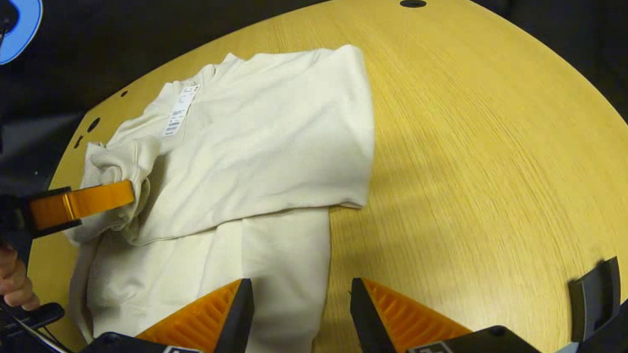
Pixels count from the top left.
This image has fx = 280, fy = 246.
Tell me if the surface at x=524, y=127 is beyond 0.09 meters from the camera.
Yes
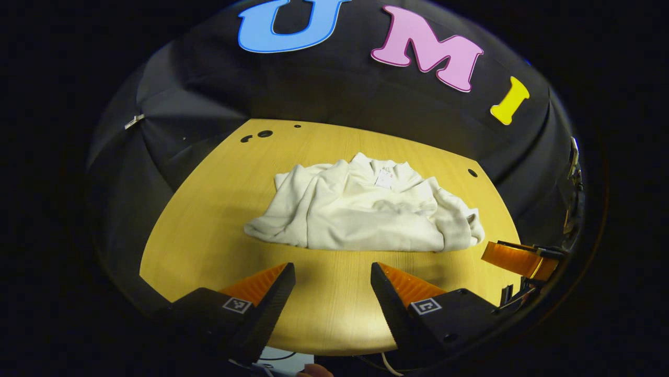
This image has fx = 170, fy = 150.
Tell me if the small white paper tag at x=385, y=179 is beyond 0.2 meters from the camera.
Yes
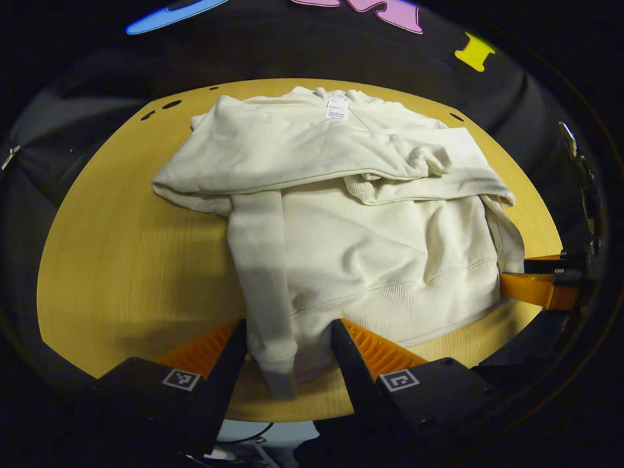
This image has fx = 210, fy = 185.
Tell me if the label at x=337, y=108 is beyond 0.55 meters from the camera.
No
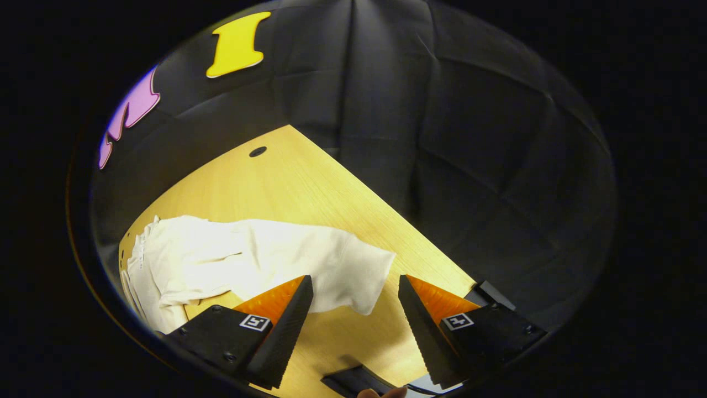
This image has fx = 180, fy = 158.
Tell me if the surface at x=246, y=156 is beyond 0.93 meters from the camera.
No
